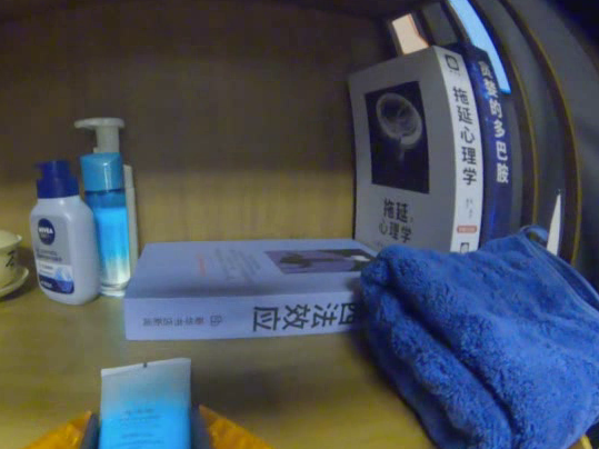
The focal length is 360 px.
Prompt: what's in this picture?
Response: A wooden surface holds a book lying flat, upright books on the right, a crumpled blue towel, a few toiletry bottles on the left and a white-to-blue tube at the front by the orange gripper fingers.

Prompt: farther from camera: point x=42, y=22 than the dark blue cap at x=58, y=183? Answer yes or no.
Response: Yes.

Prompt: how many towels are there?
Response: There is one towel.

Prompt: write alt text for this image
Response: Wrist camera view of a wooden shelf with books, toiletry bottles, a blue towel and a white-to-blue tube near the gripper.

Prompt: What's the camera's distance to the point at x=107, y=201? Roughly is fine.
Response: 27 centimetres.

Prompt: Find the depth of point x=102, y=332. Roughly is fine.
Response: 21 centimetres.

